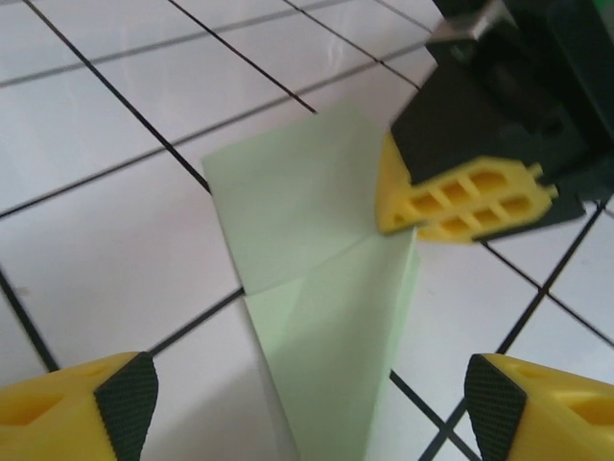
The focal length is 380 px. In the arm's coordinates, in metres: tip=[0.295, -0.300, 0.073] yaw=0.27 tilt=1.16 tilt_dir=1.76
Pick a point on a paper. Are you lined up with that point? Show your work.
Paper: pixel (317, 278)
Going straight down, the gripper lands at: (279, 429)
Error right in the picture ≈ 0.014 m
Error up in the picture ≈ 0.066 m
Picture right, in the arm's axes = (cos(yaw), sin(yaw)) = (cos(0.27), sin(0.27)) = (0.964, 0.267)
Picture up, in the arm's axes = (-sin(yaw), cos(yaw)) = (-0.267, 0.964)
Move = error right * picture right + error up * picture up = 0.014 * (0.964, 0.267) + 0.066 * (-0.267, 0.964) = (-0.004, 0.067) m
Goal = tip + move = (0.295, -0.300) + (-0.004, 0.067) = (0.291, -0.233) m
Length of the move = sqrt((-0.004)^2 + 0.067^2) = 0.067 m
Lined up (within 0.02 m)? 0.067 >= 0.02, so no
